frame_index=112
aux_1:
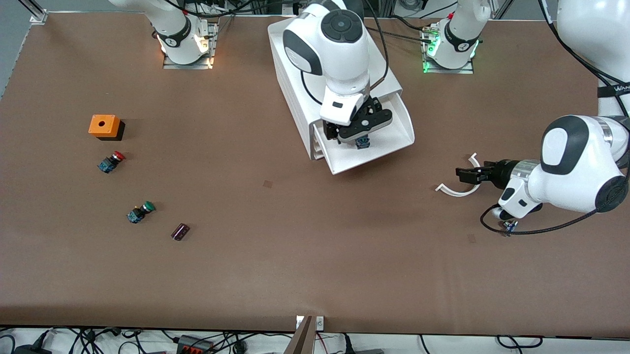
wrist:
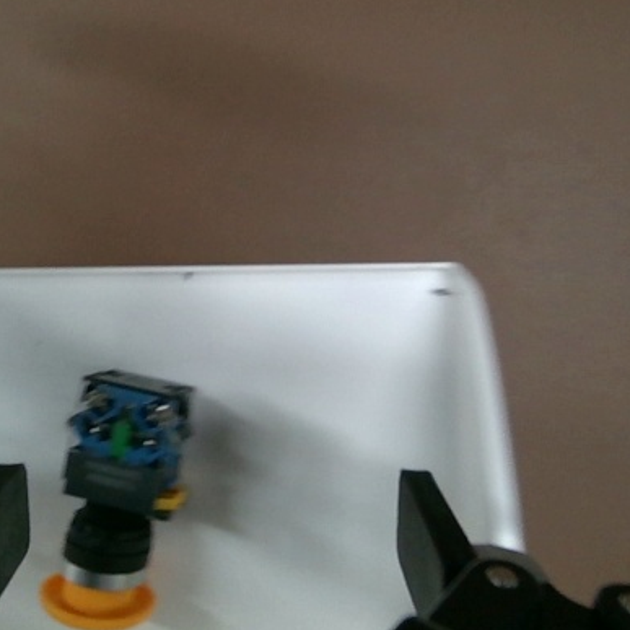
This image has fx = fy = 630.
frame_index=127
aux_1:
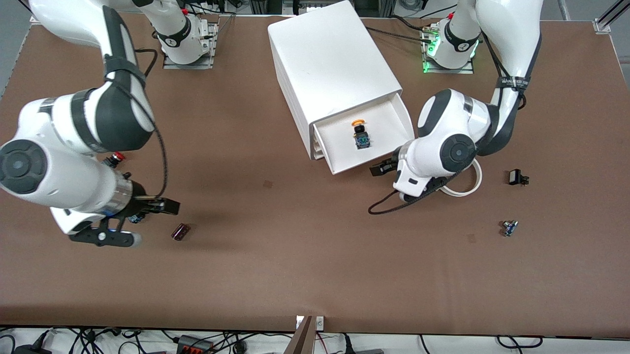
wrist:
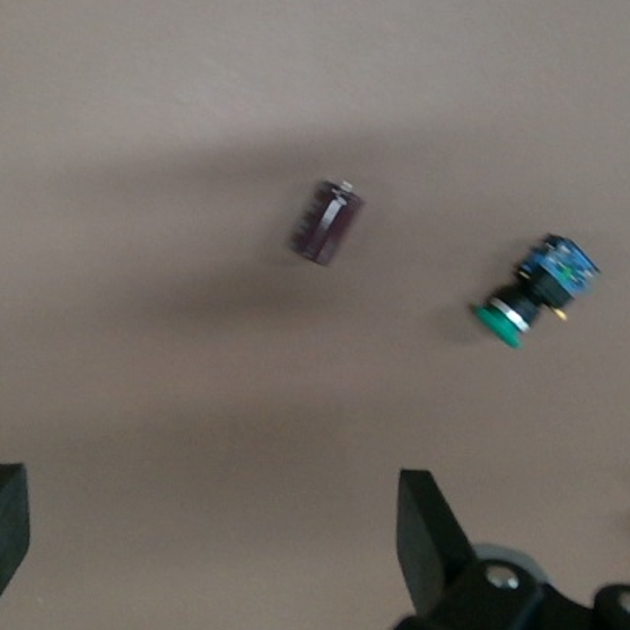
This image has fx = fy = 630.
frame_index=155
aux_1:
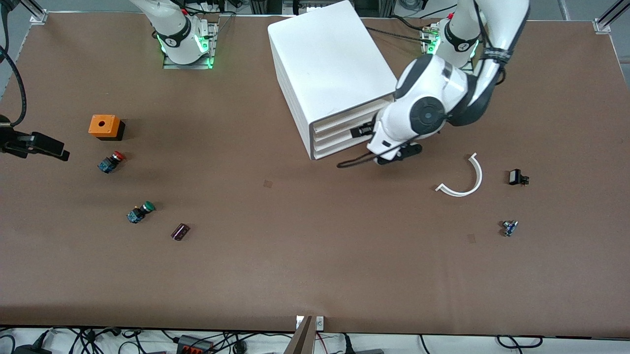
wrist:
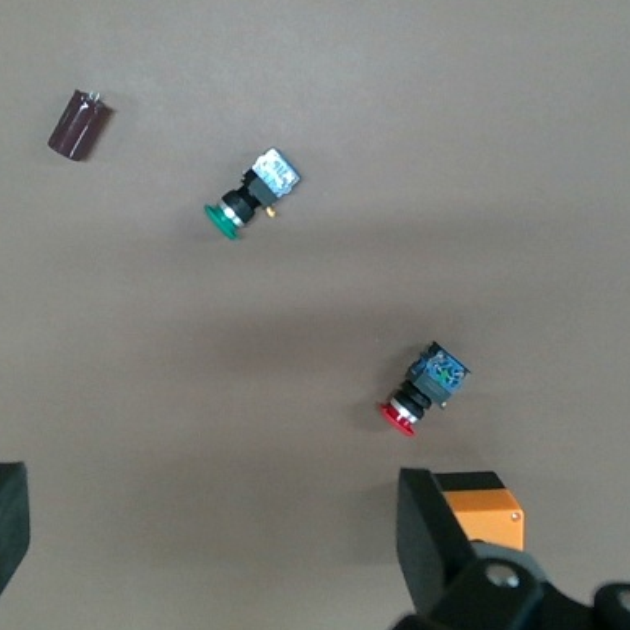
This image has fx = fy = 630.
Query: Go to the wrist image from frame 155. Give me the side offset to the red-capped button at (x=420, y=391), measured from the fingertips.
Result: right: 6.0 inches
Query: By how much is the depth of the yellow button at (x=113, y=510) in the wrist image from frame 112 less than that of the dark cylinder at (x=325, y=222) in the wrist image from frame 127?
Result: 7.9 inches
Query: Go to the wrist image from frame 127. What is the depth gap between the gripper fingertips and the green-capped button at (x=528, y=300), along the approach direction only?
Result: 10.3 inches
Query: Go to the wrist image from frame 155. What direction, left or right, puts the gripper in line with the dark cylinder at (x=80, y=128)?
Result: left
